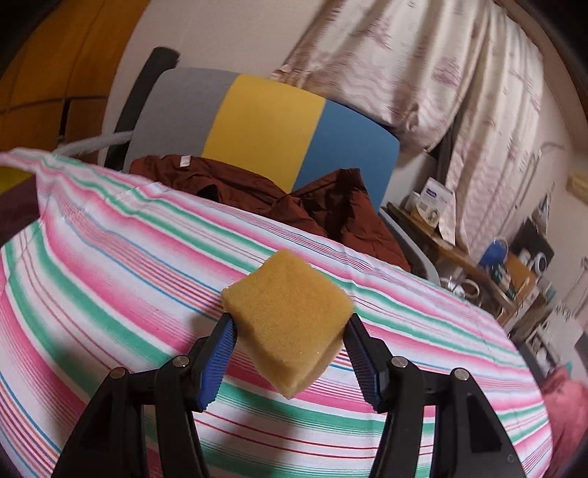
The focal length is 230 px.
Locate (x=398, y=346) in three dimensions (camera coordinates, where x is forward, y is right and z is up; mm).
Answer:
(215, 121, -100)

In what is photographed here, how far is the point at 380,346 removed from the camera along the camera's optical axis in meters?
0.08

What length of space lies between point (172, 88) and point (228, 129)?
0.36 metres

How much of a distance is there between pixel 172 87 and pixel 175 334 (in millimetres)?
1019

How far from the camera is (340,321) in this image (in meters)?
0.11

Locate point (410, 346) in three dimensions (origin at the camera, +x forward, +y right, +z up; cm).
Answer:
(22.2, 14.3, -10.5)

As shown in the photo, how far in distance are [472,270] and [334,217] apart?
0.73 m

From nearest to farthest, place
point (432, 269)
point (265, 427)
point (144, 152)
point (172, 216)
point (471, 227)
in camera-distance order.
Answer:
1. point (265, 427)
2. point (172, 216)
3. point (432, 269)
4. point (144, 152)
5. point (471, 227)

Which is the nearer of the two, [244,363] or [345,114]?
[244,363]

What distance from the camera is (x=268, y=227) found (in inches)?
12.99

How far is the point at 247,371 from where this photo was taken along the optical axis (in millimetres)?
138

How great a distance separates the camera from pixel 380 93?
73.9cm

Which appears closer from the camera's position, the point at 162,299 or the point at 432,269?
the point at 162,299

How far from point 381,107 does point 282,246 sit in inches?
35.11

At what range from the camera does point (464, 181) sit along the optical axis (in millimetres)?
896

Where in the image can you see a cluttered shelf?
[496, 264]

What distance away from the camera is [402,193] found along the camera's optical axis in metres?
1.18

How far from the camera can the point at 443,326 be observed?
285 mm

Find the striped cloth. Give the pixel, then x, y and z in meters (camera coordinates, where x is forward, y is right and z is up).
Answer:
[110,264], at (0.153, -0.157, -0.007)
